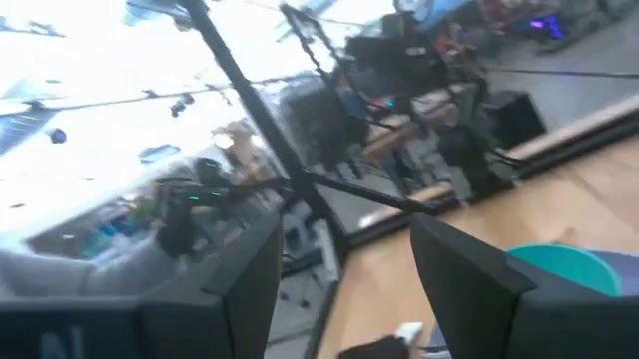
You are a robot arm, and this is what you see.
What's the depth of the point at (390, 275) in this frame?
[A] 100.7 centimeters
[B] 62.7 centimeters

B

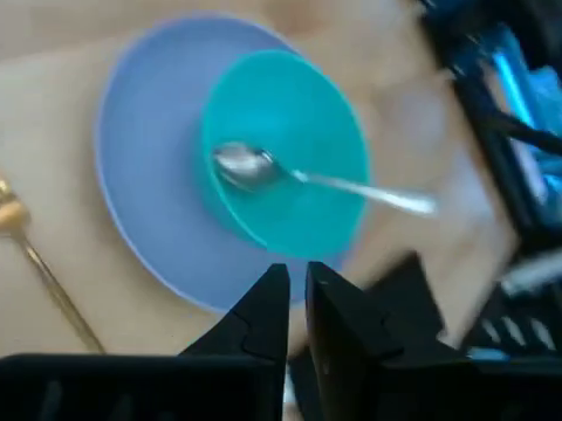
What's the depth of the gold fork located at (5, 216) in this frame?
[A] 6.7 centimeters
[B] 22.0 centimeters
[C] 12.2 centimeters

B

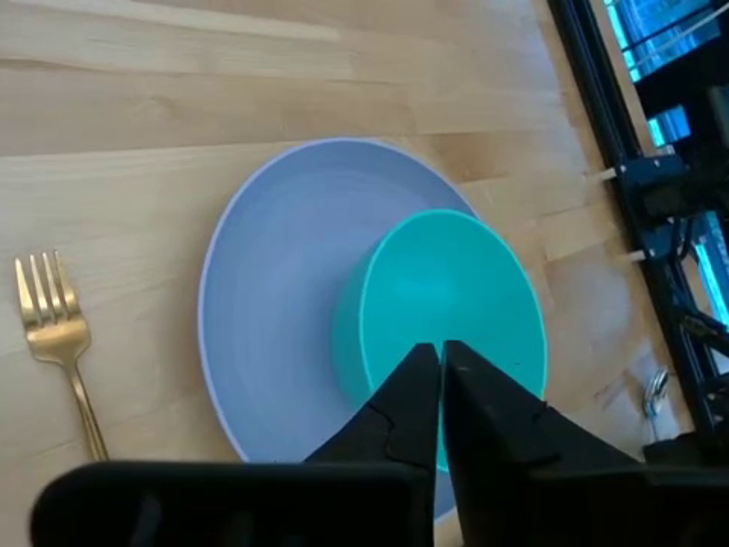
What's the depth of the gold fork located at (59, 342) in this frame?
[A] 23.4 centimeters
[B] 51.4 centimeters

A

